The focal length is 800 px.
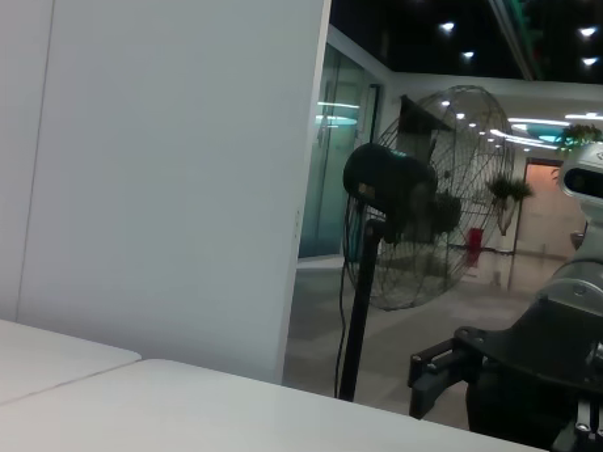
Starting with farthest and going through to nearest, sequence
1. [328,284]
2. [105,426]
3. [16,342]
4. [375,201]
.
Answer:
[328,284] > [375,201] > [16,342] > [105,426]

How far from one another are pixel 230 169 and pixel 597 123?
623.8 cm

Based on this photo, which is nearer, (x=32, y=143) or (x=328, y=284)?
(x=32, y=143)

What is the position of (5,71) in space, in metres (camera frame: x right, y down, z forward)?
(-0.419, -0.220, 1.114)

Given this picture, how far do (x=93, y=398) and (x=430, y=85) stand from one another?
6118 mm

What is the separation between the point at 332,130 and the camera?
6.00 meters

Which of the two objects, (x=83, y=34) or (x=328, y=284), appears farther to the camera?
(x=328, y=284)

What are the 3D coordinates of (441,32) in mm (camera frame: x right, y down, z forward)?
(1143, -1596, 6589)

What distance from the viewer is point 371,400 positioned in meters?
3.63

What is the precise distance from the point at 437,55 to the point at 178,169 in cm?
585.9

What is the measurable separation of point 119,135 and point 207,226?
0.18m

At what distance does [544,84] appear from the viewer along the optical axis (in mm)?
6641

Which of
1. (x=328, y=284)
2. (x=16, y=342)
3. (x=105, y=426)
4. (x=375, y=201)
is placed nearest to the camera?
(x=105, y=426)

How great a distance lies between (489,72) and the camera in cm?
661.3

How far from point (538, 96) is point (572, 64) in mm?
362

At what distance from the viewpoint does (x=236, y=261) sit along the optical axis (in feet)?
3.33

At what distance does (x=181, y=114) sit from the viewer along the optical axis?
1035mm

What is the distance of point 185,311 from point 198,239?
3.77 inches

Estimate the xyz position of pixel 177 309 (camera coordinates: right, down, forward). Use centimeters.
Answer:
(-16.2, 11.0, 104.1)

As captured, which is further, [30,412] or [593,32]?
[593,32]

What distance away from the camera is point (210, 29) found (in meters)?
1.02

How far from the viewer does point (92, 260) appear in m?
1.08

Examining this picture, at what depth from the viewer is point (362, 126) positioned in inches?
247.07
